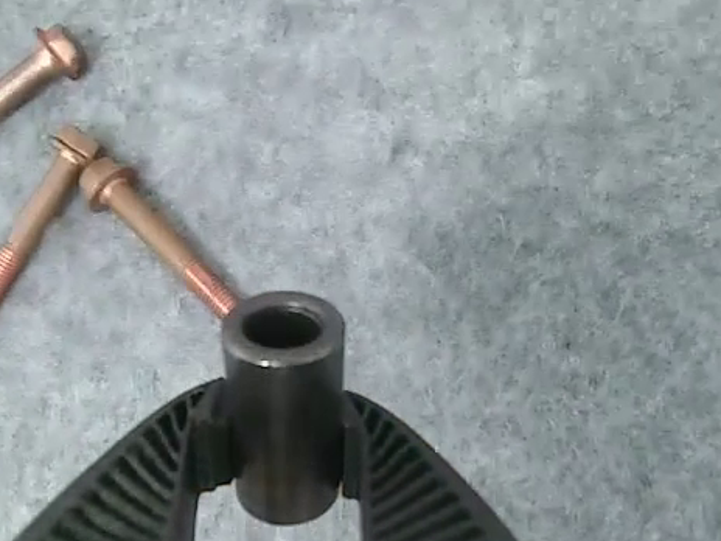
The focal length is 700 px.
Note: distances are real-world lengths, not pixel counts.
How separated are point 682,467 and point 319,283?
12.2 cm

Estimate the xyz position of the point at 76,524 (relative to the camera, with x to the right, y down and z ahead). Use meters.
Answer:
(-0.037, 0.033, 0.089)

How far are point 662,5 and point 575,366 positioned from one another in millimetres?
122

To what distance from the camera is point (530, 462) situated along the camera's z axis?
213mm

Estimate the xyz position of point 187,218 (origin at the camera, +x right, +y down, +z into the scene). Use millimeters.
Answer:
(-60, -18, 240)

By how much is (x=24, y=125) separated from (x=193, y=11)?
75 millimetres

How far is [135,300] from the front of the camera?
23.6 centimetres

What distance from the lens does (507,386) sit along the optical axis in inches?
8.59

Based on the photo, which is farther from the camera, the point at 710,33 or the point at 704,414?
the point at 710,33

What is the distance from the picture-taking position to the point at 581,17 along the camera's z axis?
240 mm

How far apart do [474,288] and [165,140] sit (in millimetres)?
119

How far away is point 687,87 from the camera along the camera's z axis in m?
0.232

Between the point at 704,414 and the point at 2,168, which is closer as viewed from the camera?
the point at 704,414

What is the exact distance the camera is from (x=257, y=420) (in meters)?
0.111

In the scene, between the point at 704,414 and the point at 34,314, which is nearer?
the point at 704,414

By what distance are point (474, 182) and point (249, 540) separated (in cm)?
13.5

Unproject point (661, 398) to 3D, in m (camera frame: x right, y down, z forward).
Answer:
(0.089, 0.038, 0.213)

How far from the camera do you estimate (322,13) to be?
0.822 ft

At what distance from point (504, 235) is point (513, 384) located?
1.87 inches

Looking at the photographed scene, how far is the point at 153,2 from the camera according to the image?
0.849ft

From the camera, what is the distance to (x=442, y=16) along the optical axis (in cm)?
24.5
